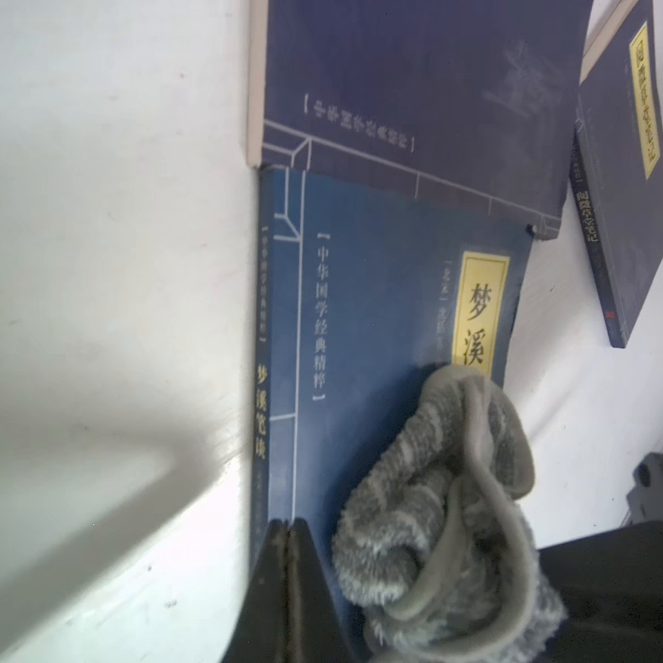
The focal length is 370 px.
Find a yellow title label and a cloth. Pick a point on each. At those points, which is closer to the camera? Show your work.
Yellow title label: at (640, 45), depth ≈ 25.3 cm
Cloth: at (433, 544), depth ≈ 12.7 cm
Compare the depths: 12.7 < 25.3
Closer to the camera: cloth
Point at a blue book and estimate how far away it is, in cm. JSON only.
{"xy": [393, 277], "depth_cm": 13.2}
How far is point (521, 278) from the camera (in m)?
0.190
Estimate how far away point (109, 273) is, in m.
0.088
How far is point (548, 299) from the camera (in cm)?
22.1
